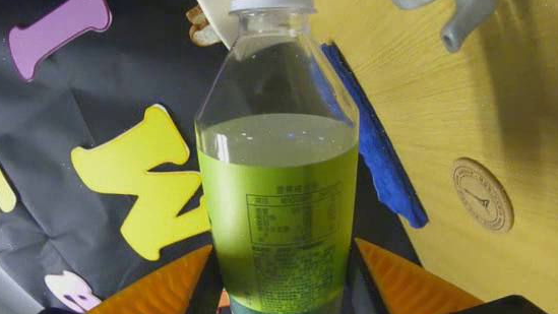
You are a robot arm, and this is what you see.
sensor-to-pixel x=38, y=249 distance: 0.75 m.
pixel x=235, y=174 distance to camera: 0.10 m.
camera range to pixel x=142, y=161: 0.64 m.
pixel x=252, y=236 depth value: 0.11 m.
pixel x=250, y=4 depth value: 0.09 m.
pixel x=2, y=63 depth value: 0.57 m.
